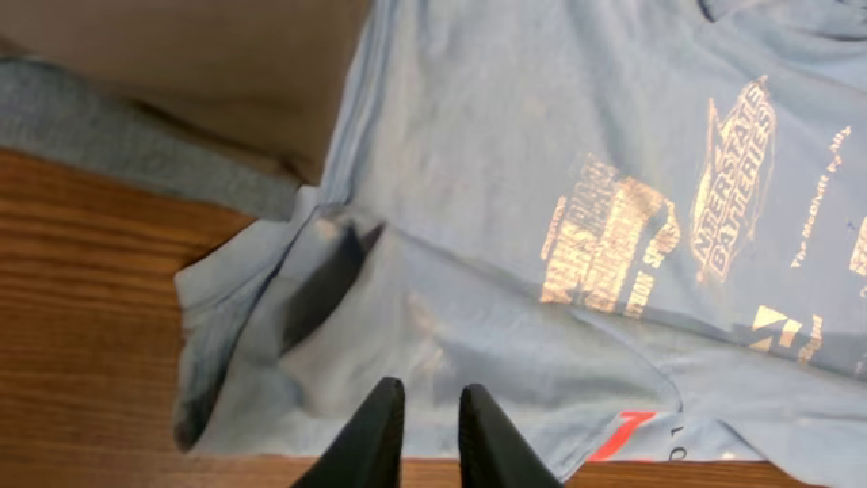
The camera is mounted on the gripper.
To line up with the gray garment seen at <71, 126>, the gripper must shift left.
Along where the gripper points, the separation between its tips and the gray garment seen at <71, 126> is 7.4 centimeters.
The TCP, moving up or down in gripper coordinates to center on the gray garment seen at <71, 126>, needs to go 4.4 centimeters up.
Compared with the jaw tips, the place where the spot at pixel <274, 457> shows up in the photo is lower.
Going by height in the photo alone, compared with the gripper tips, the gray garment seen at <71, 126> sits higher.
